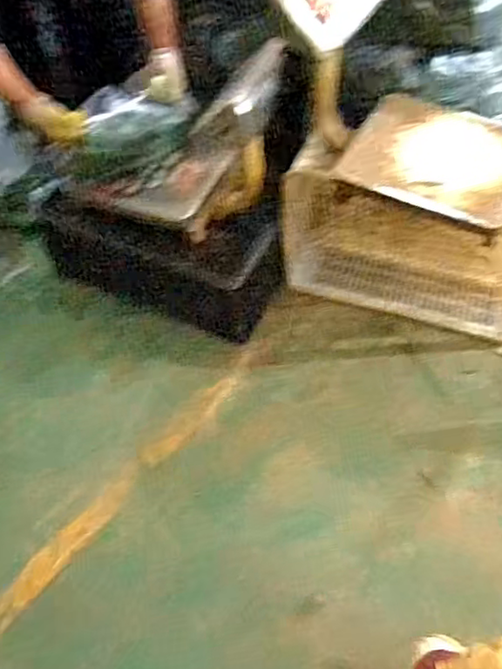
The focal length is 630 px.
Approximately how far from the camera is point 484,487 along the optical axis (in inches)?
56.10

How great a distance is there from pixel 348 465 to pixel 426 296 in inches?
22.36

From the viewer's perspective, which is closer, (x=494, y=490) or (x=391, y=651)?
(x=391, y=651)

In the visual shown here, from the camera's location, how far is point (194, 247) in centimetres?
161.9

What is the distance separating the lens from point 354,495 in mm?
1436

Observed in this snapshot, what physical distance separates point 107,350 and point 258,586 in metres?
0.77

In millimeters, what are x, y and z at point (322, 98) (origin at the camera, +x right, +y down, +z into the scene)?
(158, -518, 1385)

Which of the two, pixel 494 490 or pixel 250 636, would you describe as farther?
pixel 494 490

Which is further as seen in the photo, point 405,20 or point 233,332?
point 233,332

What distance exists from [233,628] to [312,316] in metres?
0.79

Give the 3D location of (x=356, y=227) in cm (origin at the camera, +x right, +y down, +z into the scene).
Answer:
(29.0, -29.2, 171.8)

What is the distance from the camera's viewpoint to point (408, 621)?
4.176 feet

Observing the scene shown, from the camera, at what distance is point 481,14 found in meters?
1.37

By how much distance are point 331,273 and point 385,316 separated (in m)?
0.23

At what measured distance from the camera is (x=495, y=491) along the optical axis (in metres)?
1.42

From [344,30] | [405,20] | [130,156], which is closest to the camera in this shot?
[344,30]

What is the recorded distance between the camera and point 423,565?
1336mm

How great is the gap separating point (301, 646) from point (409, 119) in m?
1.13

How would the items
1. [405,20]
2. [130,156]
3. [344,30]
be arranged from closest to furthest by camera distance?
1. [344,30]
2. [405,20]
3. [130,156]

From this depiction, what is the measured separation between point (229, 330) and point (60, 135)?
633 millimetres

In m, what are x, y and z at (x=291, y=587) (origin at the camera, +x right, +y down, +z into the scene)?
(0.086, 0.532, 1.318)

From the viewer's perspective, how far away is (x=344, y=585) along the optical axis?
1.31m

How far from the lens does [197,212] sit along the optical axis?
155.3cm
